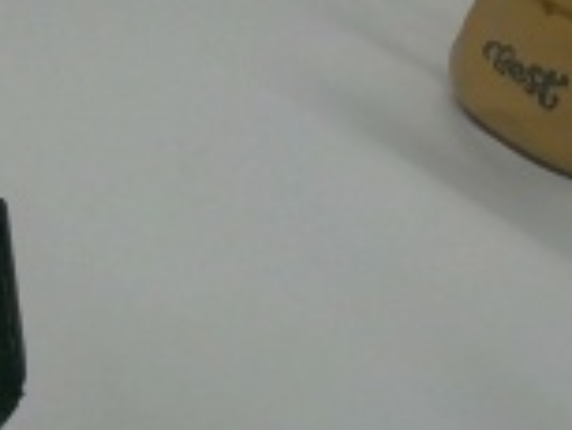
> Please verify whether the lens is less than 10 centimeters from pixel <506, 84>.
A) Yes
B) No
B) No
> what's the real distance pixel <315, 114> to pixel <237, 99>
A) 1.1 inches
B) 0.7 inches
A) 1.1 inches
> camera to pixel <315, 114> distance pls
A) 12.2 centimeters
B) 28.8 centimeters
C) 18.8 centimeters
B) 28.8 centimeters
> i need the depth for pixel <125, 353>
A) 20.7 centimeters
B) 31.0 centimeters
A) 20.7 centimeters
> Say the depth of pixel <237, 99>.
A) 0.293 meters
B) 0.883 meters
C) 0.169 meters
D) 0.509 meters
A) 0.293 meters
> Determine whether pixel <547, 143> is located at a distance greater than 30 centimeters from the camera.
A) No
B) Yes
A) No
